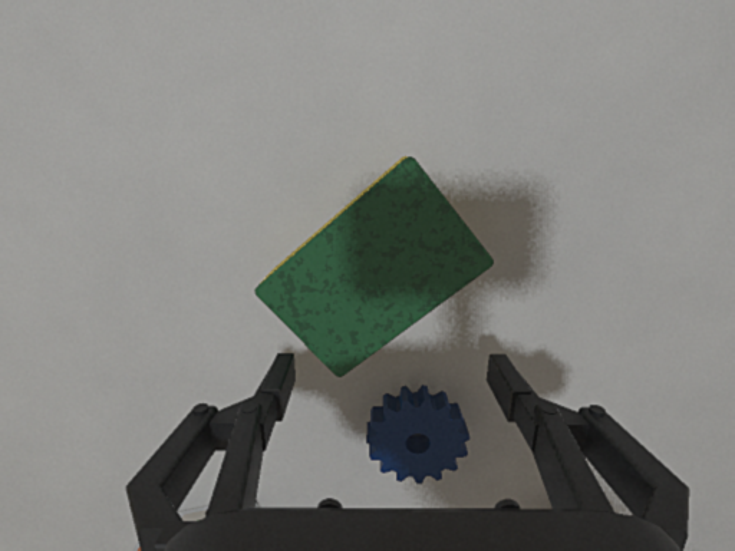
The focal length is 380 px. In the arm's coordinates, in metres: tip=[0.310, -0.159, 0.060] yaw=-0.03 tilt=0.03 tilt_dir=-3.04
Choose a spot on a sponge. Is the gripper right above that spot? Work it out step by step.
Sponge: pixel (375, 269)
Going straight down, the gripper lands at: (388, 326)
Error right in the image ≈ -0.007 m
Error up in the image ≈ 0.039 m
Image right, in the arm's axes = (cos(yaw), sin(yaw)) = (cos(-0.03), sin(-0.03)) = (1.000, -0.030)
Image up, in the arm's axes = (-sin(yaw), cos(yaw)) = (0.030, 1.000)
Move = error right · image right + error up · image up = -0.007 · (1.000, -0.030) + 0.039 · (0.030, 1.000) = (-0.006, 0.039) m
Goal = tip + move = (0.310, -0.159) + (-0.006, 0.039) = (0.304, -0.120) m
Length of the move = √((-0.006)² + 0.039²) = 0.039 m
Lined up (within 0.02 m)? 0.039 ≥ 0.02, so no
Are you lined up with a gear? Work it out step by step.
Gear: pixel (418, 448)
Going straight down, the gripper lands at: (388, 326)
Error right in the image ≈ 0.017 m
Error up in the image ≈ -0.068 m
Image right, in the arm's axes = (cos(yaw), sin(yaw)) = (cos(-0.03), sin(-0.03)) = (1.000, -0.030)
Image up, in the arm's axes = (-sin(yaw), cos(yaw)) = (0.030, 1.000)
Move = error right · image right + error up · image up = 0.017 · (1.000, -0.030) + (-0.068) · (0.030, 1.000) = (0.015, -0.069) m
Goal = tip + move = (0.310, -0.159) + (0.015, -0.069) = (0.325, -0.228) m
Length of the move = √(0.015² + (-0.069)²) = 0.071 m
Lined up (within 0.02 m)? 0.071 ≥ 0.02, so no
